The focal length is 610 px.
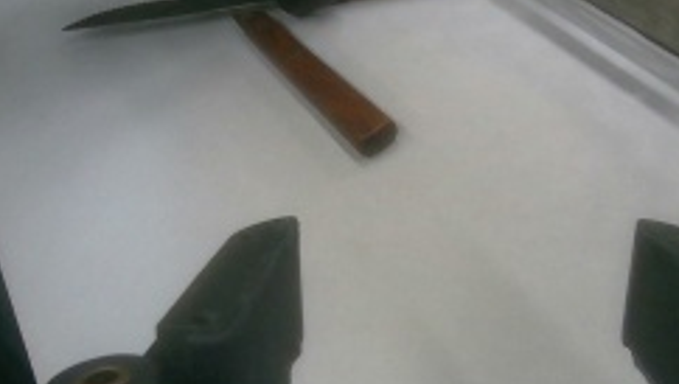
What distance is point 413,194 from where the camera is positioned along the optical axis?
210 mm

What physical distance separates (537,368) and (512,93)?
0.11 m

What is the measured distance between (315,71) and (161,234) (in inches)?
3.34

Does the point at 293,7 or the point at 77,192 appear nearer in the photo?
the point at 77,192

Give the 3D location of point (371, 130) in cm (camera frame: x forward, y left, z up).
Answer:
(21.8, -1.2, 2.2)

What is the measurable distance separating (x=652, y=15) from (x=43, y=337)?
0.791 feet

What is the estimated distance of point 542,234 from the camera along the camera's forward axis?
188mm

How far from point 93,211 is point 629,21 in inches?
8.51

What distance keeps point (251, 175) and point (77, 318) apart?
0.251ft

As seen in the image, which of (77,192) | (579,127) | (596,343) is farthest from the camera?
(77,192)

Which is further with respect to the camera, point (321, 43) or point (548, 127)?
point (321, 43)

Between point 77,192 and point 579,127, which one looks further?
point 77,192

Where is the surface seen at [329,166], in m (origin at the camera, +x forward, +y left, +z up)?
(0.226, 0.003, 0.009)

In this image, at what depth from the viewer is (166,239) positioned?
8.87 inches

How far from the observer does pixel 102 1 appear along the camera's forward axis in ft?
1.07

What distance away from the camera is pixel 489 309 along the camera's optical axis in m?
0.18

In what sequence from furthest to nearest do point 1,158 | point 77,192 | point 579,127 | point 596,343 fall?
point 1,158 > point 77,192 > point 579,127 > point 596,343

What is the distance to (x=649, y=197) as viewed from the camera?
0.19 m

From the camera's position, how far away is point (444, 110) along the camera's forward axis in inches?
9.00

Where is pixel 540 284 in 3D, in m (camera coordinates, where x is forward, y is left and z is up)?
(0.178, -0.061, -0.028)

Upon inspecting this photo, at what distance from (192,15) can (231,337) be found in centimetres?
25.8

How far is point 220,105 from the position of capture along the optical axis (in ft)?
0.85

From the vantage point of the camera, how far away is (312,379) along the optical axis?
0.590 ft
